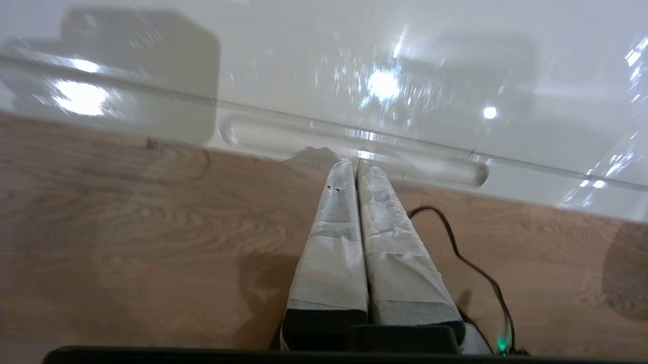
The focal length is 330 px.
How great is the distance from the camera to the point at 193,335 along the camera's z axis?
836mm

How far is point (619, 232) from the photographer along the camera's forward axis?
3.203ft

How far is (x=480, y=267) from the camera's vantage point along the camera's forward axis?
92.3 cm

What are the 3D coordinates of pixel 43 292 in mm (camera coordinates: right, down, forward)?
(-647, 247, 752)

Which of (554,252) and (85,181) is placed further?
(554,252)

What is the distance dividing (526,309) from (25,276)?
1328 millimetres

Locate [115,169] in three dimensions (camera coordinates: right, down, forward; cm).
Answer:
(-44.8, -3.5, 70.0)

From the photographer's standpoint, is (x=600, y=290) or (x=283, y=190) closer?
(x=283, y=190)

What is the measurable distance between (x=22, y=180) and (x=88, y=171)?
0.131 meters

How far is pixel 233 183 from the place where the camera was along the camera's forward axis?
29.39 inches

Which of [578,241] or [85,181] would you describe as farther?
[578,241]

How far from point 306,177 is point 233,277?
1.014 feet

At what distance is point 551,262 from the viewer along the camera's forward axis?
96.2 centimetres

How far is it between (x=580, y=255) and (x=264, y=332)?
948 mm

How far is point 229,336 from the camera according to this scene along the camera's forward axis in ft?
2.798

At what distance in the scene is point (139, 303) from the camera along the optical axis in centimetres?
79.2

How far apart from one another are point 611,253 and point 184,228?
4.014ft

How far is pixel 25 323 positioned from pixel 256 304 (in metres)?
0.531

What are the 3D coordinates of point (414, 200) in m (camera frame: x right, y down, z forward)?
(0.229, 0.039, 0.833)

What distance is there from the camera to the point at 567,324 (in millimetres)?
1044

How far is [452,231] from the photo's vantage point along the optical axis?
87.5cm
